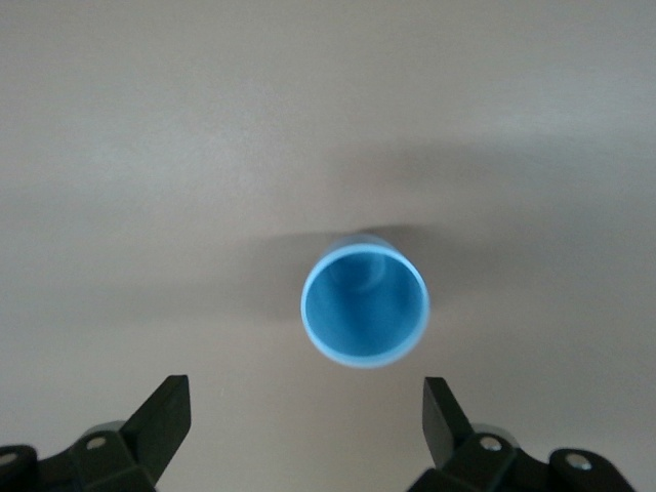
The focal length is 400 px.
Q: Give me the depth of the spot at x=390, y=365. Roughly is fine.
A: Roughly 36 cm from the viewpoint.
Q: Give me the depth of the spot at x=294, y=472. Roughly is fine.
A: Roughly 39 cm from the viewpoint.
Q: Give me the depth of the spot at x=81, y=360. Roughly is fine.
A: Roughly 36 cm from the viewpoint.
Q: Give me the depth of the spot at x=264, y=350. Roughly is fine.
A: Roughly 36 cm from the viewpoint.
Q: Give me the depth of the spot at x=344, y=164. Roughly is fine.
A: Roughly 32 cm from the viewpoint.
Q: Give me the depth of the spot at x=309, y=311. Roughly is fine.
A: Roughly 25 cm from the viewpoint.
